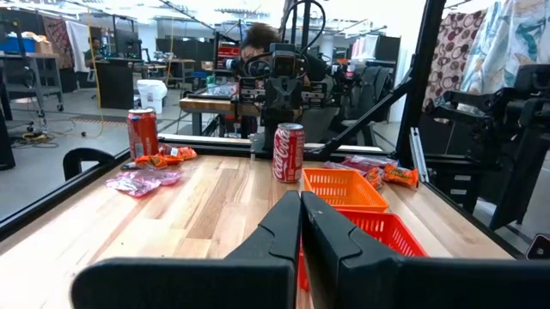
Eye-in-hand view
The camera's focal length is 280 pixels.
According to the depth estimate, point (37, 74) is 13.6 ft from the camera.
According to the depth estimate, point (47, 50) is 14.5 ft from the camera.
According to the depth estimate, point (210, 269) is 0.1 ft from the camera.
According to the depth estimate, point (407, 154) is 2.5 ft from the camera.
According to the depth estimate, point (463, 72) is 9.8 ft from the camera.
